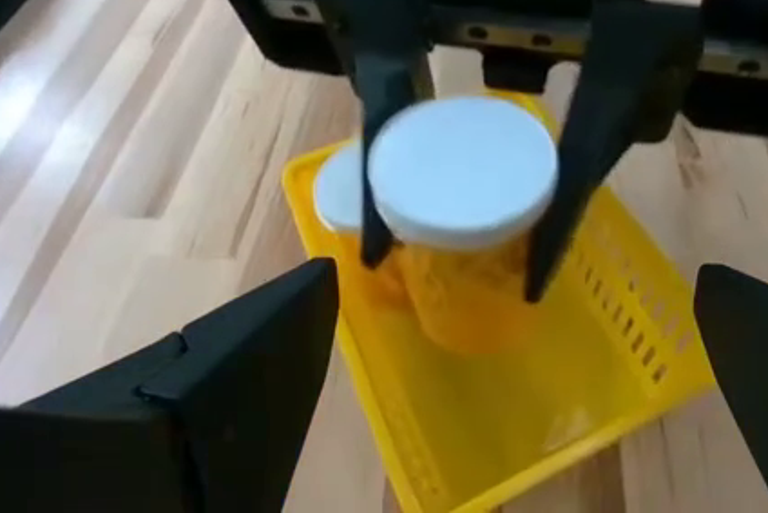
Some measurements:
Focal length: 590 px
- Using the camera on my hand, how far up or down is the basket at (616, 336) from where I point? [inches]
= 3.3 down
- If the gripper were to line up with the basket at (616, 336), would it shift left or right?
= right
